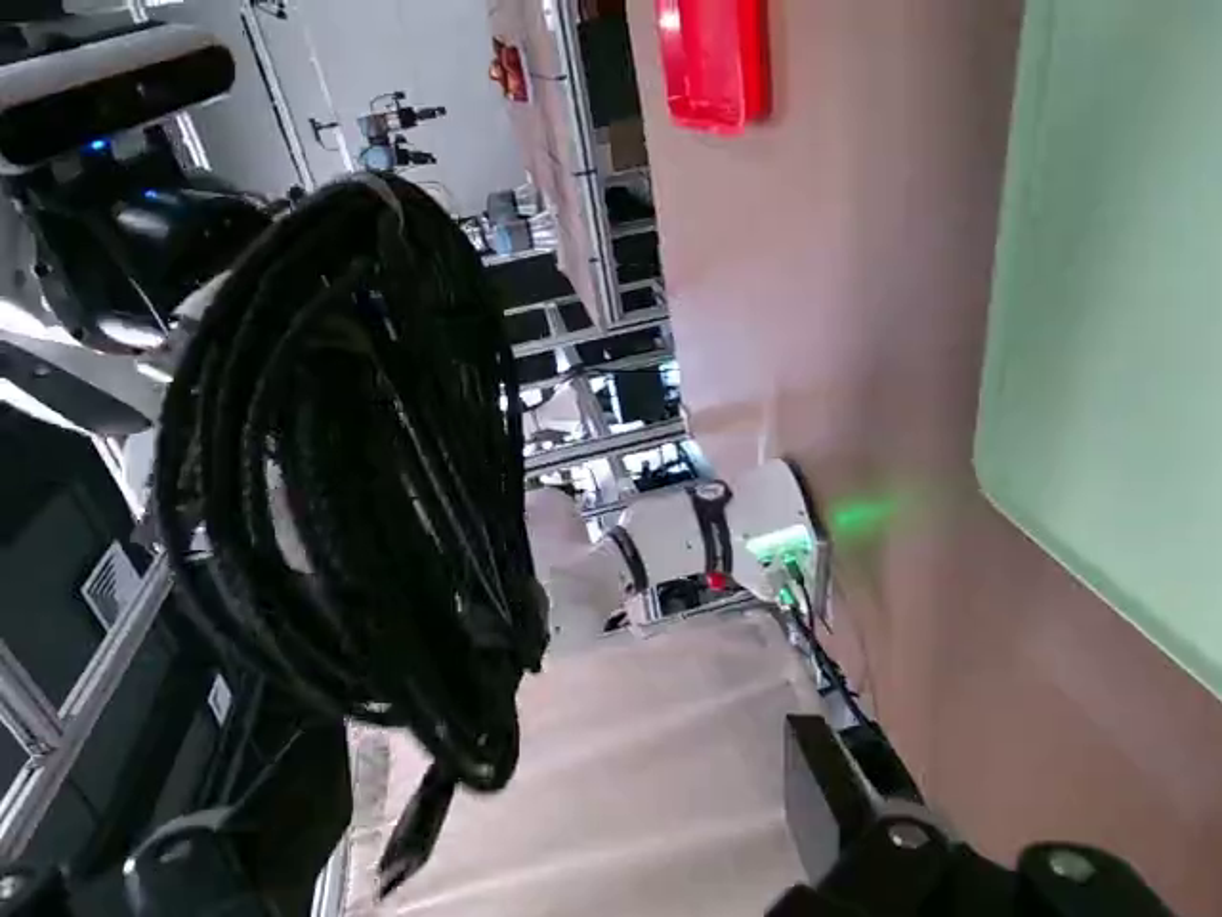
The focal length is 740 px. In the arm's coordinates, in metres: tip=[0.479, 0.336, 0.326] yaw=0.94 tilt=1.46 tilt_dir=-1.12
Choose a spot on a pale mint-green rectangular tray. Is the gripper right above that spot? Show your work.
Pale mint-green rectangular tray: at (1100, 400)
Spot straight below the gripper: right of the picture
Error right in the picture ≈ -0.111 m
Error up in the picture ≈ -0.219 m
Picture right, in the arm's axes = (cos(yaw), sin(yaw)) = (cos(0.94), sin(0.94)) = (0.590, 0.808)
Picture up, in the arm's axes = (-sin(yaw), cos(yaw)) = (-0.808, 0.590)
Move = error right · picture right + error up · picture up = -0.111 · (0.590, 0.808) + (-0.219) · (-0.808, 0.590) = (0.111, -0.219) m
Goal = tip + move = (0.479, 0.336) + (0.111, -0.219) = (0.590, 0.117) m
Length of the move = √(0.111² + (-0.219)²) = 0.246 m
Lined up (within 0.02 m)? 0.246 ≥ 0.02, so no
